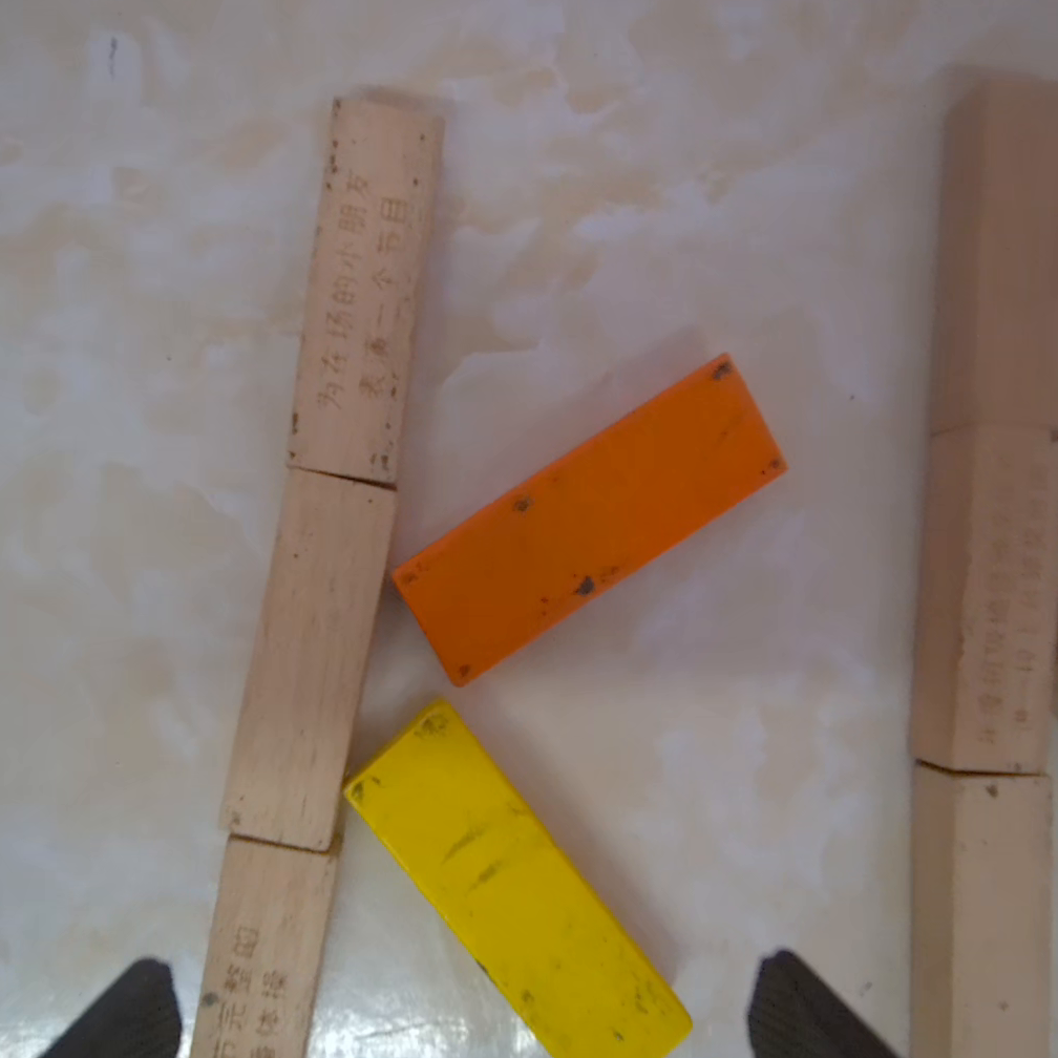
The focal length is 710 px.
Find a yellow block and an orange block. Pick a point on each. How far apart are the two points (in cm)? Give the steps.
Yellow block: pixel (435, 798), depth ~ 15.6 cm
Orange block: pixel (686, 452), depth ~ 15.9 cm
Offset across the image ~ 9.1 cm
Depth offset = 15.9 - 15.6 = 0.3 cm
Straight-line distance = sqrt(offset across the image**2 + depth offset**2) = sqrt(9.1**2 + 0.3**2) = 9.1 cm
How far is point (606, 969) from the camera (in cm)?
15.9
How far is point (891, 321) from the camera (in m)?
0.176
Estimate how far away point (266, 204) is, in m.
0.166
